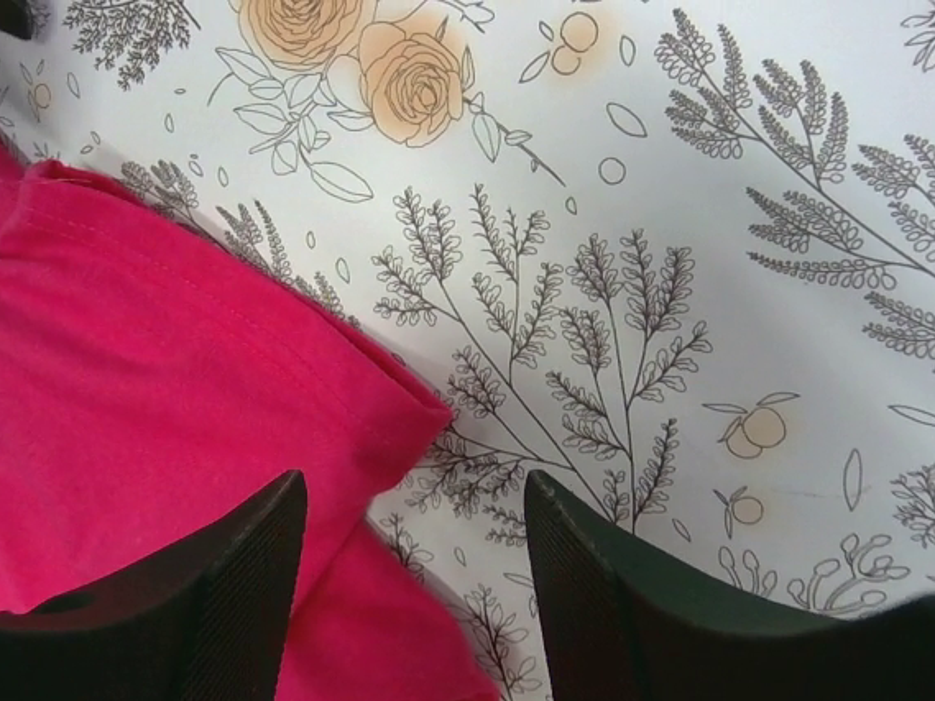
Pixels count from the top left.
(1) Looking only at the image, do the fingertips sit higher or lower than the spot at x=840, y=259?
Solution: lower
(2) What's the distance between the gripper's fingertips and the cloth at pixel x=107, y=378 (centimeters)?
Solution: 11.3 cm
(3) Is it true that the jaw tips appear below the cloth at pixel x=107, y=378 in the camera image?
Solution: yes
